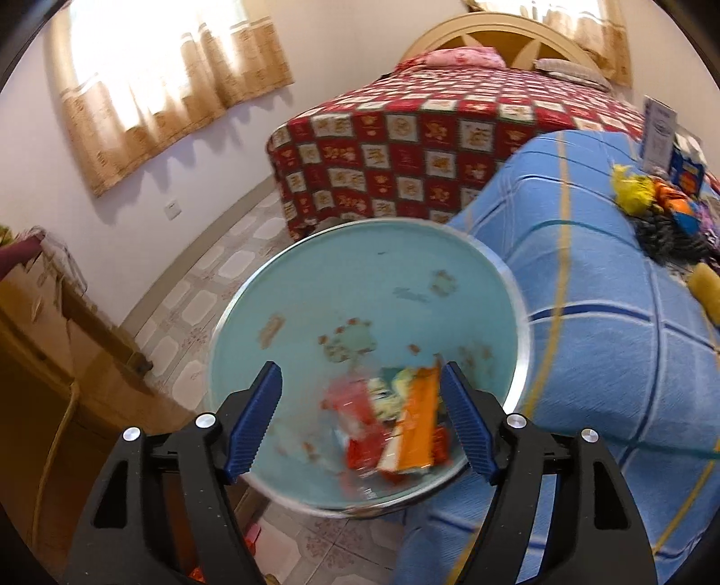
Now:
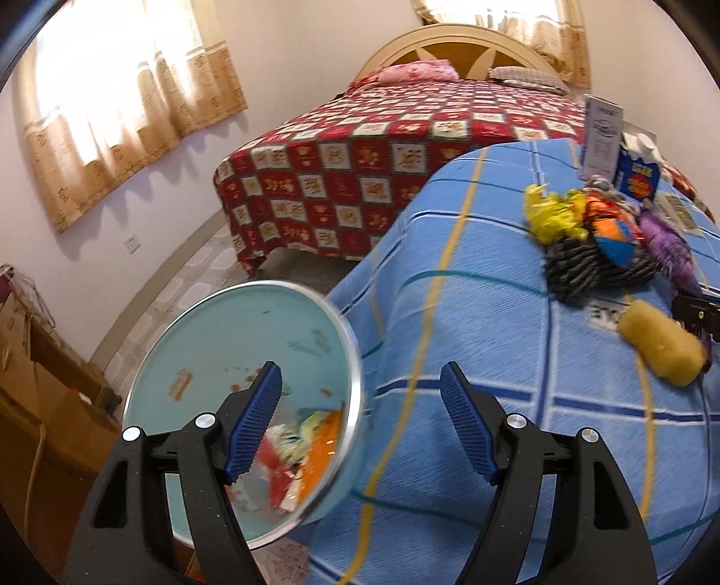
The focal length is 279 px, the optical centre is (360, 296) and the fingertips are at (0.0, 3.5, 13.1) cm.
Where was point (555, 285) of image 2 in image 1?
[645, 244]
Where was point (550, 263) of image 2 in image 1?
[639, 227]
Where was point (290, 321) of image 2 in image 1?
[409, 261]
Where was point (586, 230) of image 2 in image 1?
[661, 207]
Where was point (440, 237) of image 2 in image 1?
[553, 196]
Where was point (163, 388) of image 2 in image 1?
[250, 333]
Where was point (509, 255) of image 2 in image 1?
[608, 218]
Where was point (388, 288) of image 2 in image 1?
[495, 242]
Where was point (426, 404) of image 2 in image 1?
[575, 326]
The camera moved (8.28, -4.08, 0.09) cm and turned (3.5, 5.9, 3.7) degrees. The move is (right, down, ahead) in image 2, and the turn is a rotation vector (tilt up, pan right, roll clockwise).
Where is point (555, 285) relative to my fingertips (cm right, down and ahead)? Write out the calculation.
In image 1: (645, 244)
Lens distortion: too large to triangulate
Depth ≈ 15.5 cm
Right of the camera ≈ 13.3 cm
Down from the camera ≈ -0.7 cm
Offset = (right, down, depth) − fingertips = (13.3, -0.7, 15.5) − (0.0, 3.5, 13.1) = (13.3, -4.2, 2.4) cm
Would closing now pinch that exact spot? no
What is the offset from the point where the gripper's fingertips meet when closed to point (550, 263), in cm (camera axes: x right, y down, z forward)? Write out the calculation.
In image 1: (639, 227)
Lens distortion: too large to triangulate
Depth ≈ 15.8 cm
Right of the camera ≈ 13.1 cm
Down from the camera ≈ -2.3 cm
Offset = (right, down, depth) − fingertips = (13.1, -2.3, 15.8) − (0.0, 3.5, 13.1) = (13.1, -5.8, 2.7) cm
Would closing now pinch that exact spot? no
